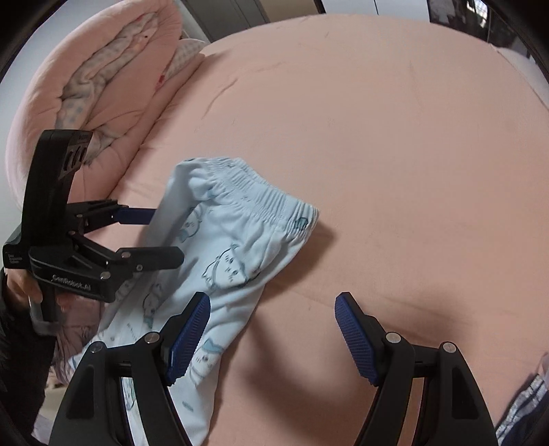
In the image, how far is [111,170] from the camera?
0.330m

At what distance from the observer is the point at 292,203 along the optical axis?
0.432 feet

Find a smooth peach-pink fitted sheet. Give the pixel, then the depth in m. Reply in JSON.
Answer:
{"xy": [395, 144], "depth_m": 0.173}

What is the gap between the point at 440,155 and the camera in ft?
0.497

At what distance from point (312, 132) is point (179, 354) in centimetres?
23.2

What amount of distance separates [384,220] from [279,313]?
0.109 metres

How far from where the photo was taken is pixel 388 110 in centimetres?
19.1

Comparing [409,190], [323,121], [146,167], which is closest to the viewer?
[409,190]

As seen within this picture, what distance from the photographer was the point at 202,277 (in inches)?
5.82

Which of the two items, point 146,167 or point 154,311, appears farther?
point 146,167

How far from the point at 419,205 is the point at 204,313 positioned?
17.7 cm

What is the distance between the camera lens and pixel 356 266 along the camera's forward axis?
0.146m

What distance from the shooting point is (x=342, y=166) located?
0.185 metres

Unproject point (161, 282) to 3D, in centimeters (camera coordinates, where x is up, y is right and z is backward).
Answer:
(-3.9, -9.9, -16.2)

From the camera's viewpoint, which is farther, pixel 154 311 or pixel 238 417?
pixel 154 311

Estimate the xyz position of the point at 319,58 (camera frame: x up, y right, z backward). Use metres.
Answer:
(0.333, 0.081, -0.285)

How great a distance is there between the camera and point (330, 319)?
0.446 feet

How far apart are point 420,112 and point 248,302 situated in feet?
0.897
